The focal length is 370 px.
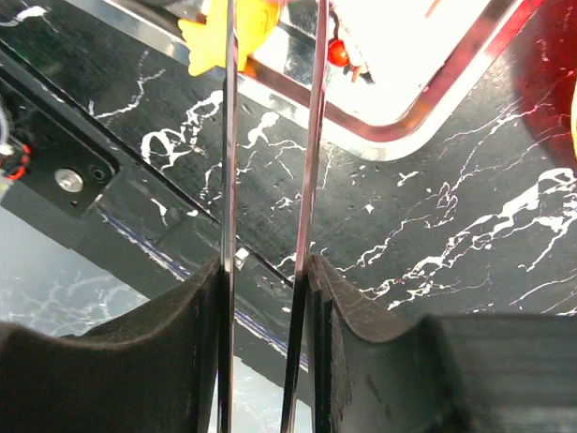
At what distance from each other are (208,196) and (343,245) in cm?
11.2

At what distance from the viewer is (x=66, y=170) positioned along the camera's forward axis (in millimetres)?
272

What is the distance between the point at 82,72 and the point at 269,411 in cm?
41.5

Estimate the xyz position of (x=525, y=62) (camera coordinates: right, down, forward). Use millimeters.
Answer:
(134, -87, 207)

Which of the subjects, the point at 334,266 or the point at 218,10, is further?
the point at 334,266

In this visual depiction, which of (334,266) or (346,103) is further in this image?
(334,266)

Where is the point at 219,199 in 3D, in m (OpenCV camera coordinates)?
(-0.052, -0.013, 0.279)

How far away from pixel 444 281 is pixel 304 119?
0.18m

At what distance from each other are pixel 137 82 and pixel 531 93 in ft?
0.79

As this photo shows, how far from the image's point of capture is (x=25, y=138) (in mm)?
260

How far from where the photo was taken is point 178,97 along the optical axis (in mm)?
237

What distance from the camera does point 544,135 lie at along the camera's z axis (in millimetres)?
230

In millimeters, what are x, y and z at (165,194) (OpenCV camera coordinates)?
(-96, -17, 286)

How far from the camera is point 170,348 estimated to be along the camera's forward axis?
0.07 meters

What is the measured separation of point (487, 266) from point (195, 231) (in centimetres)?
23.8

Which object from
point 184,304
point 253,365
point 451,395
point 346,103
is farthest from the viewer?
point 253,365

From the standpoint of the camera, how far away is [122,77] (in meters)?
0.23

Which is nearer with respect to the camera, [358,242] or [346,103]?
[346,103]

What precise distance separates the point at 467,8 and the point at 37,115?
0.903ft

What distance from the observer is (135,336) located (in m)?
0.07

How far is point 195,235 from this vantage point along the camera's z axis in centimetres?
30.6

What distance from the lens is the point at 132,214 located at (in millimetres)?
299

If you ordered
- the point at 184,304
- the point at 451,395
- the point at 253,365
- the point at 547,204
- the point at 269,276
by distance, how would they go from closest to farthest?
the point at 451,395 < the point at 184,304 < the point at 547,204 < the point at 269,276 < the point at 253,365
